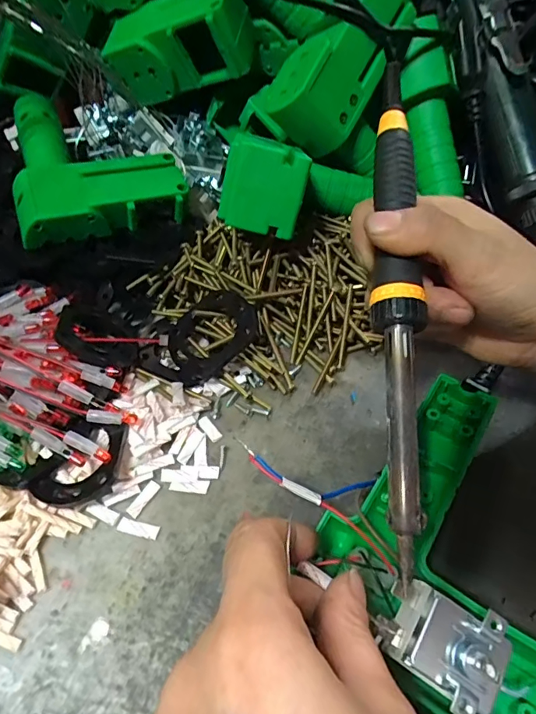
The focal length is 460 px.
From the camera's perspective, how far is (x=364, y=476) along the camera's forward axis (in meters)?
0.255

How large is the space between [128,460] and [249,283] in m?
0.141

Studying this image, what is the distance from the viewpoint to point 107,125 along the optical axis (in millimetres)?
397

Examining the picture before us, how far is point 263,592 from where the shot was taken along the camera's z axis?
12.7cm

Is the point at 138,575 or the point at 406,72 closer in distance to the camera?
the point at 138,575

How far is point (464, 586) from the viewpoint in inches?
8.67

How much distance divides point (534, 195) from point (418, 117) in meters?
0.109

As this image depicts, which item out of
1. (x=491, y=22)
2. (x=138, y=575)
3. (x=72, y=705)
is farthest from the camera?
(x=491, y=22)

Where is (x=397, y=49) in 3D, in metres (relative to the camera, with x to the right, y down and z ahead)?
(0.091, -0.215, 0.319)

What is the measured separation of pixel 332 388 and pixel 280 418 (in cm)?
4.1

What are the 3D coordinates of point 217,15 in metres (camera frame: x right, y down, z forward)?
(-0.035, -0.235, 0.312)

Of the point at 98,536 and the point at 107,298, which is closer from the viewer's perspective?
the point at 98,536

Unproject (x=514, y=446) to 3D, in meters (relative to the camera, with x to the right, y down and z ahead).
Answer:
(0.143, 0.052, 0.266)

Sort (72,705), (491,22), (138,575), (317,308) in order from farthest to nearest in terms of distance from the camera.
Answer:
(491,22) > (317,308) > (138,575) > (72,705)

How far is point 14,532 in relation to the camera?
0.225 metres

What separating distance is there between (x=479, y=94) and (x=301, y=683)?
0.411 meters

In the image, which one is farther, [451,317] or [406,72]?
[406,72]

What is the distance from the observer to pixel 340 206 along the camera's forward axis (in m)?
0.351

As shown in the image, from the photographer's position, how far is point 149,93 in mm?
373

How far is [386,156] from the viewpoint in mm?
220

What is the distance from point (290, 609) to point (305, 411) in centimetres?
16.3

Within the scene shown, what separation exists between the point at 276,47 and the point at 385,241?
0.866ft

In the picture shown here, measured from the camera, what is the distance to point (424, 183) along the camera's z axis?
36.9 centimetres
